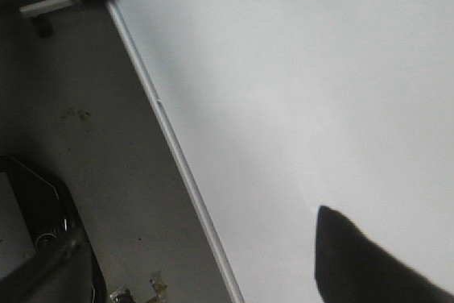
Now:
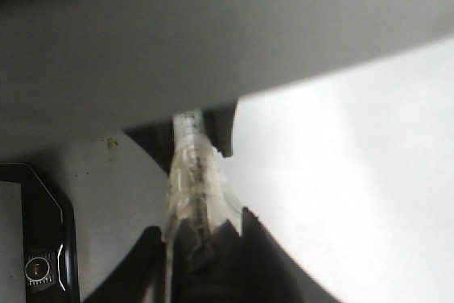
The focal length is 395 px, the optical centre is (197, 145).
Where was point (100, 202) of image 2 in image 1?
[90, 173]
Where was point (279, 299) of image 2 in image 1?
on the gripper
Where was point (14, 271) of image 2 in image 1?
[25, 250]
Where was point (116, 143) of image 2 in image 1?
[87, 114]
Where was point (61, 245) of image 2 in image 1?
[63, 219]
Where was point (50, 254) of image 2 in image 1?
[55, 228]
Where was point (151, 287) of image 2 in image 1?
on the gripper
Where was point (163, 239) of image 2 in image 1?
on the gripper
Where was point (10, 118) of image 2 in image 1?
out of view
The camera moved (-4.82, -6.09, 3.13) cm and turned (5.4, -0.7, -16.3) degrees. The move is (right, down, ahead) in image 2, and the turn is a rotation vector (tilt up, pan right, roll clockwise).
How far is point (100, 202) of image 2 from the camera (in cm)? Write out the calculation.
In image 1: (90, 173)
Lens distortion: small
With the camera's turn undone = (90, 173) rotated by (-5.4, 0.7, 16.3) degrees = (85, 179)
Disparity in y = 179 - 202 = -23 px
Pixels from centre = 179 - 145 = 34 px
Depth = (focal length · move down - pixels from centre · move ahead) / disparity = (395 · (-6.09) - 34 · 3.13) / (-23) = (-2405.55 - 106.42) / (-23) = -2511.97 / (-23) = 109.2 cm
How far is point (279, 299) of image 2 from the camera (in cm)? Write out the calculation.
In image 1: it moves with the camera, so can't triangulate
Depth ≈ 7.4 cm
